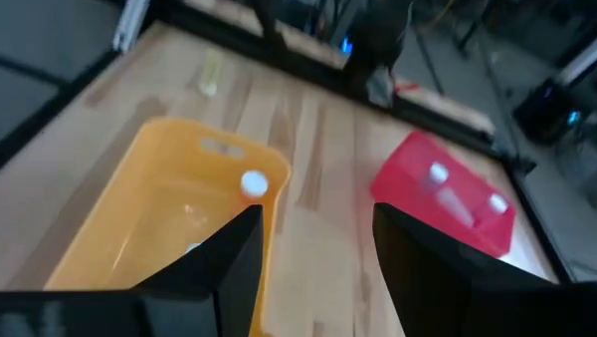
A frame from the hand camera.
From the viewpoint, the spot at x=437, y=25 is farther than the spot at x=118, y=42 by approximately 3.62 m.
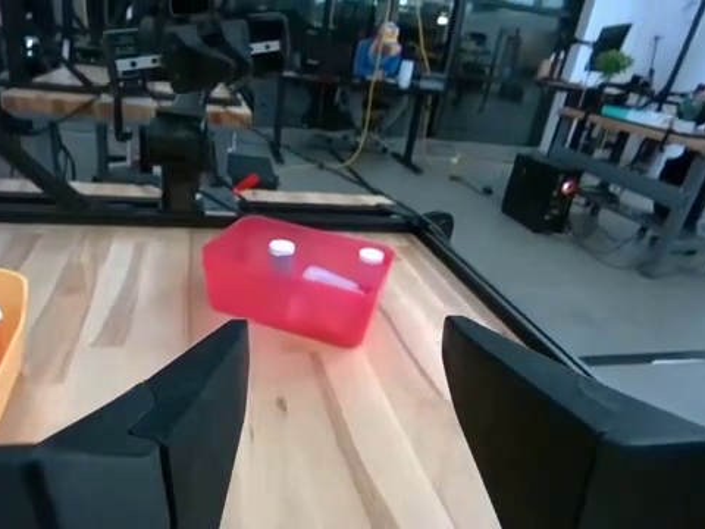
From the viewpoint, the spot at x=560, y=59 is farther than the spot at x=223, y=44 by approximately 3.80 m.
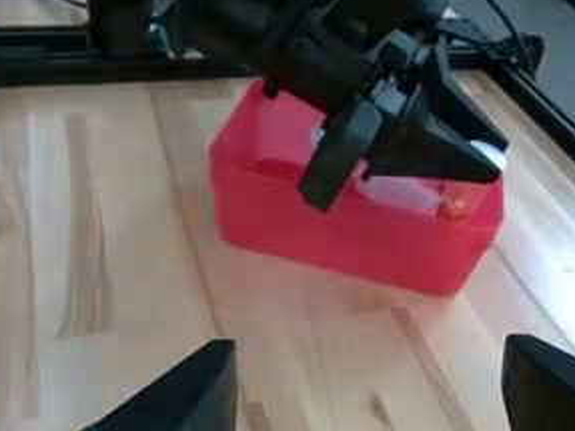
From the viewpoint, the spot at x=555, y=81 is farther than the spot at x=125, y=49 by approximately 2.04 m.
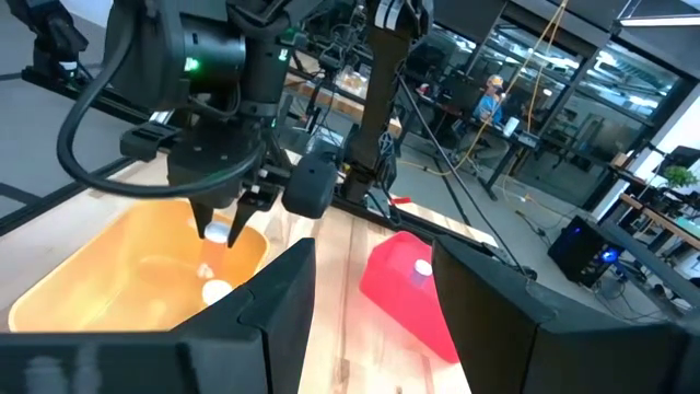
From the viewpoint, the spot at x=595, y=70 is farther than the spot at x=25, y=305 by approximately 4.29 m.
